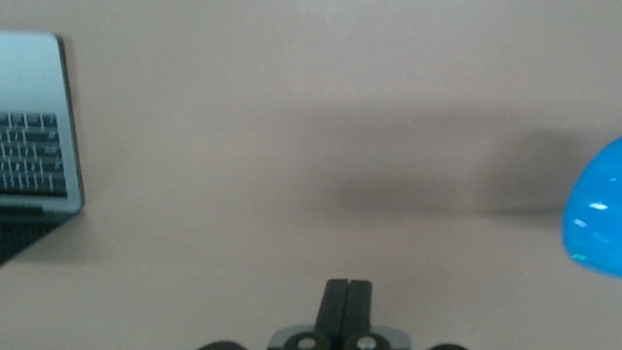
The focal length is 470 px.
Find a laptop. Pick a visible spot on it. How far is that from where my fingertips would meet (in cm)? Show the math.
Where the fingertips would meet: at (350, 309), depth ≈ 16.4 cm
Laptop: at (36, 176), depth ≈ 55.3 cm
Forward = object depth − fingertip depth = 55.3 − 16.4 = 38.9 cm
Right of the fingertips ≈ -40.2 cm
Down from the fingertips ≈ -1.5 cm
Distance = √(forward² + right² + down²) = √(38.9² + (-40.2)² + (-1.5)²) = 56.0 cm
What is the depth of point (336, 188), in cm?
55.7
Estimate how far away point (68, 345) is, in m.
0.621
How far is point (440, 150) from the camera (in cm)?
54.3
